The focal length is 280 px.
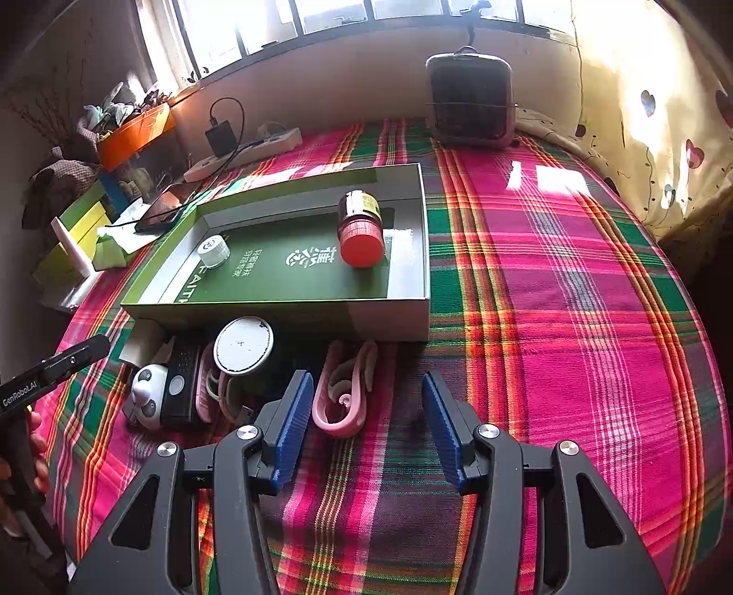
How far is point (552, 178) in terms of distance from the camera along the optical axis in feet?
0.801

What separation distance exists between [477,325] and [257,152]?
0.476m

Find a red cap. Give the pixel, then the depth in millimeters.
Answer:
[361,229], 172 millimeters

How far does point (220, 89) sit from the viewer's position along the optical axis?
43.7cm

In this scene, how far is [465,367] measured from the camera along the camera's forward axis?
135 millimetres

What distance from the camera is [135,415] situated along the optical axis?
13.8 cm

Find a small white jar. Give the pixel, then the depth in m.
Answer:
(213, 251), 0.220 m

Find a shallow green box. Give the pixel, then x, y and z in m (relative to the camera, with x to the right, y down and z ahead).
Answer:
(412, 316), at (0.023, 0.004, 0.132)

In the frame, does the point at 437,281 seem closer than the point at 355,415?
No

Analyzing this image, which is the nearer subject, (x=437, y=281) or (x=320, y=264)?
(x=437, y=281)

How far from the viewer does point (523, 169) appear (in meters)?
0.263

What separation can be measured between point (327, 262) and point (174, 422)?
0.149 meters

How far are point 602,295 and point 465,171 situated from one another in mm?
197

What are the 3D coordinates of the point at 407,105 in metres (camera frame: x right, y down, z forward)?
(0.083, -0.388, 0.436)

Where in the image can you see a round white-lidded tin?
[243, 346]

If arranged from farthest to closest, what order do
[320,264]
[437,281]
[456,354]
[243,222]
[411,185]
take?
[243,222]
[411,185]
[320,264]
[437,281]
[456,354]

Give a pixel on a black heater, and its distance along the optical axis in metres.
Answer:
(470, 103), 0.262 metres

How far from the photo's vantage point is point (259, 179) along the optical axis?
35.5 centimetres

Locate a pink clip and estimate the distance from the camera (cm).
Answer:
(346, 394), 12.9 cm

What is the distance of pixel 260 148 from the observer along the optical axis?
0.421 meters

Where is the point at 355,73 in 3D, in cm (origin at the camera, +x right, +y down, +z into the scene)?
(-1.7, -44.7, 40.1)

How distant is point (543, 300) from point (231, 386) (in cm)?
18.9

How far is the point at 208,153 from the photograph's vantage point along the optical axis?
56.5 cm
